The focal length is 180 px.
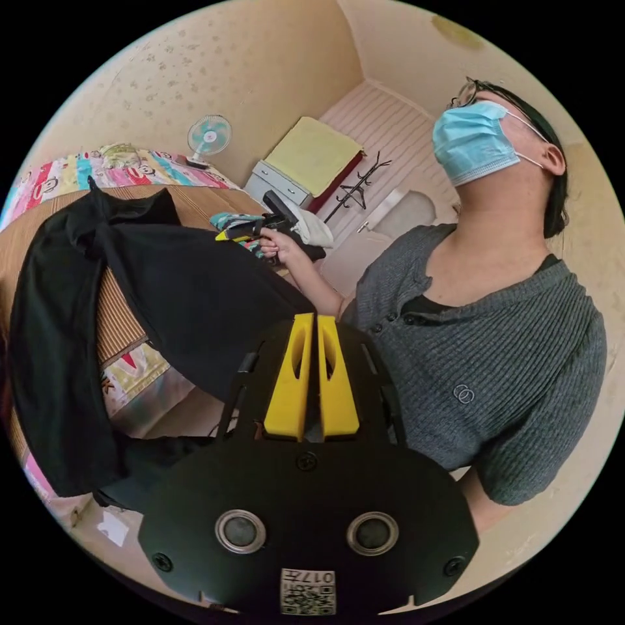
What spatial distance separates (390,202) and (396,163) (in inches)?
23.95

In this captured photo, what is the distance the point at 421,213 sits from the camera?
6.941ft

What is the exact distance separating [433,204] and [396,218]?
63.0 cm

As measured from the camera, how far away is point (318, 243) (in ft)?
3.036

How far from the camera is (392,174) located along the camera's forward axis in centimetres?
192.8

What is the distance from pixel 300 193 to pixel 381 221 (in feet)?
3.890

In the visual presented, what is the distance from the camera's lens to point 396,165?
6.088ft

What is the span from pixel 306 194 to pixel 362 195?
79.2cm

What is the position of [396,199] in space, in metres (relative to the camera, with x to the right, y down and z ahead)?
(1.107, -1.659, 2.095)

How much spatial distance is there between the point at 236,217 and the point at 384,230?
228.7cm

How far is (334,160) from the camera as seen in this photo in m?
1.758

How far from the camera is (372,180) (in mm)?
2019

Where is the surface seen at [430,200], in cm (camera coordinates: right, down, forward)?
(163.6, -168.9, 200.0)

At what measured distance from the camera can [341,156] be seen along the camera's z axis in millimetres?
1725

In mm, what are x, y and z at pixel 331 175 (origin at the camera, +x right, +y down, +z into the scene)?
(175, -1764, 1848)

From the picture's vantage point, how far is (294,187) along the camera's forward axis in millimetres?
1886

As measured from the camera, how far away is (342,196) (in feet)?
7.057
